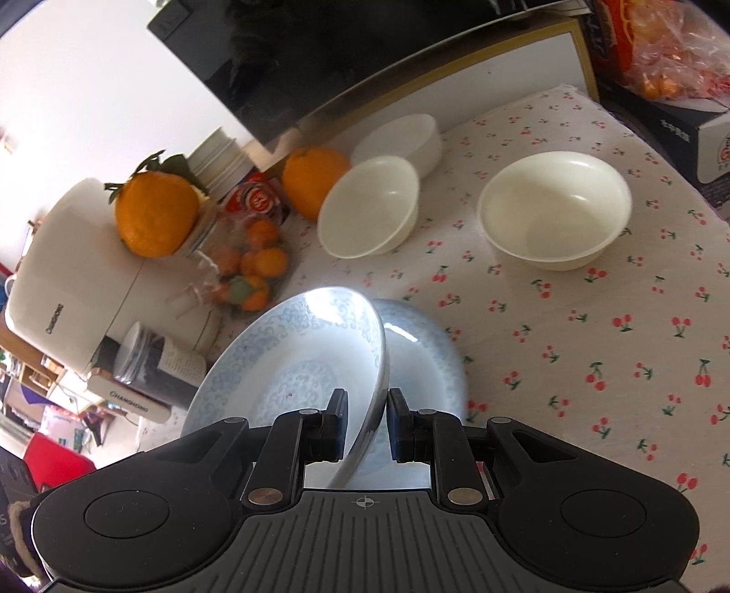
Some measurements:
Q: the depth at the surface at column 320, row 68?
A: 298 mm
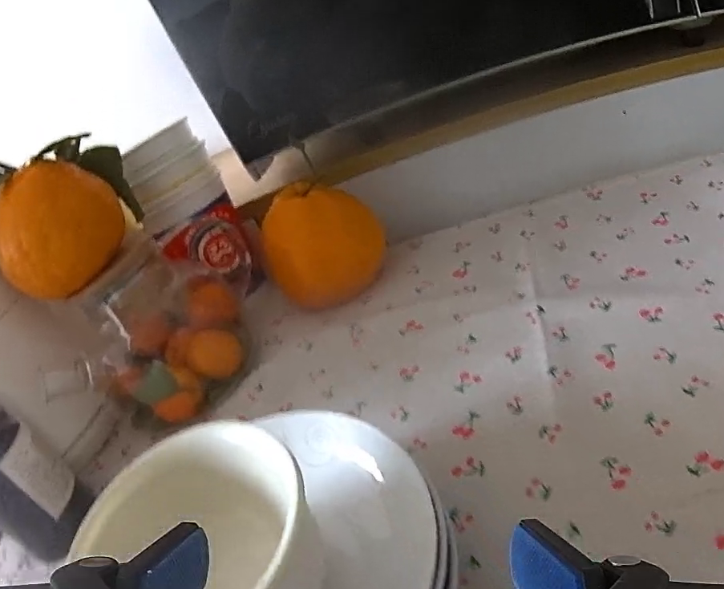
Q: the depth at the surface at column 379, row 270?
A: 455 mm
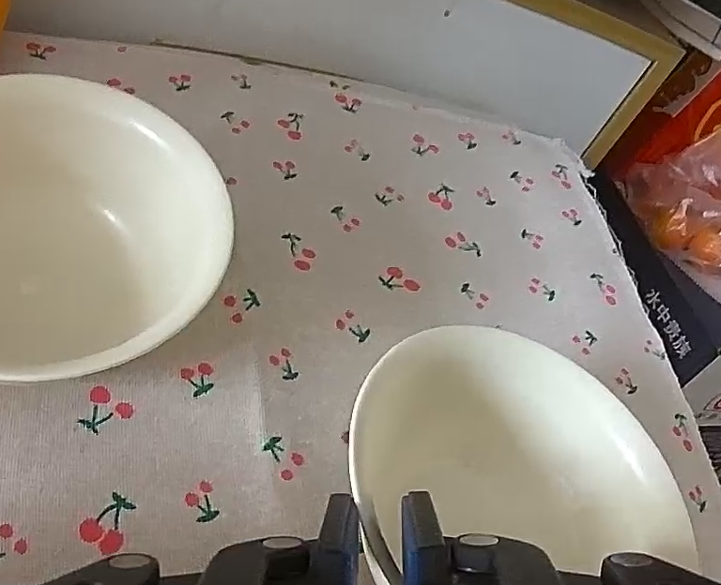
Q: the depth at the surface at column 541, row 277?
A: 307 mm
